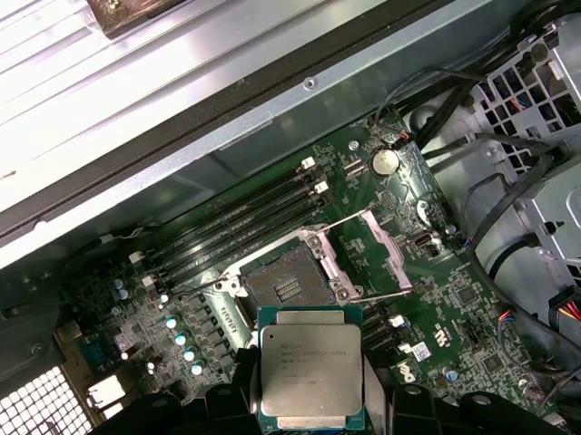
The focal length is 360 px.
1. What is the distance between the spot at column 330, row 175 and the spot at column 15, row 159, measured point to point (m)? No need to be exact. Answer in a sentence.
The spot at column 330, row 175 and the spot at column 15, row 159 sit about 0.27 metres from each other.
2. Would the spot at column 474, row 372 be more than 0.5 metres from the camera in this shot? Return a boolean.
False
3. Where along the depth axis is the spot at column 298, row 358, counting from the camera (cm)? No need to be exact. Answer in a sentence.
The spot at column 298, row 358 is at a depth of 15 centimetres.
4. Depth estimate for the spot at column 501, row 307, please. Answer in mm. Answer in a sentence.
The z-distance from the camera to the spot at column 501, row 307 is 282 millimetres.
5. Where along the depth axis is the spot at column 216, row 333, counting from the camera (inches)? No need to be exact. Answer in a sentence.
The z-distance from the camera to the spot at column 216, row 333 is 11 inches.
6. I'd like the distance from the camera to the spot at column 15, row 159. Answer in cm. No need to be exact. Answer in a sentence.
The distance between the lens and the spot at column 15, row 159 is 30 centimetres.
